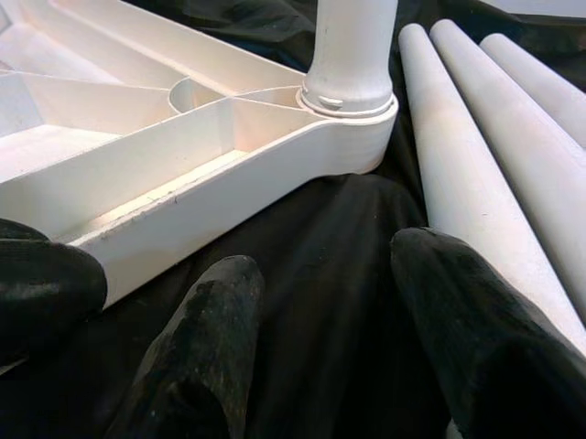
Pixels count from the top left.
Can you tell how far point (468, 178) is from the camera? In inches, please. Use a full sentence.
The camera sees point (468, 178) at a depth of 5.6 in.

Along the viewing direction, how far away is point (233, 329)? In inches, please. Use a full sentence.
Point (233, 329) sits 2.8 in from the camera.

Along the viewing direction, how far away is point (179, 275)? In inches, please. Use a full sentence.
Point (179, 275) lies at roughly 5.0 in from the camera.

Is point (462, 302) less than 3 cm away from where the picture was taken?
No.

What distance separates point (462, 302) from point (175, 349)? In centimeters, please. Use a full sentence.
The actual distance between point (462, 302) and point (175, 349) is close to 5.0 cm.

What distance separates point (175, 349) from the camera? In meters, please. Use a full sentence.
Seen from the camera, point (175, 349) lies at a depth of 0.060 m.

